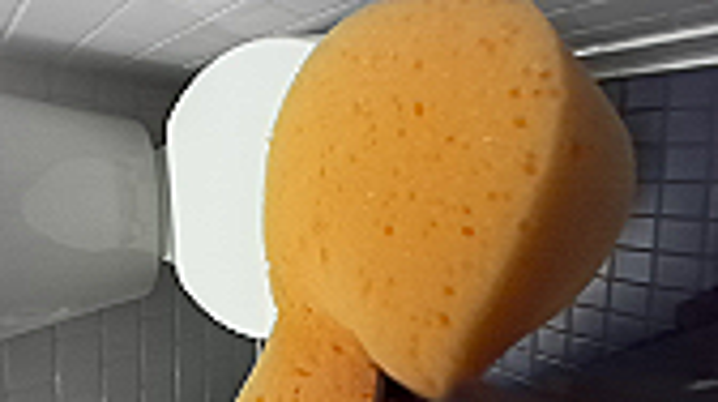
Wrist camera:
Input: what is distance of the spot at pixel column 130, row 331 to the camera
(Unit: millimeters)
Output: 840 millimeters
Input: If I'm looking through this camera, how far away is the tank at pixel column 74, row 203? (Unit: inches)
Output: 23.3 inches
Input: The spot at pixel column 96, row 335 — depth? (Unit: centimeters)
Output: 79.0 centimeters
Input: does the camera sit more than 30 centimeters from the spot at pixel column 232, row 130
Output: Yes
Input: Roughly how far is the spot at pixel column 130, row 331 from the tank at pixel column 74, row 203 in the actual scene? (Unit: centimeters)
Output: 38.5 centimeters
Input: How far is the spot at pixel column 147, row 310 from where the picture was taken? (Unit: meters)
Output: 0.866 meters
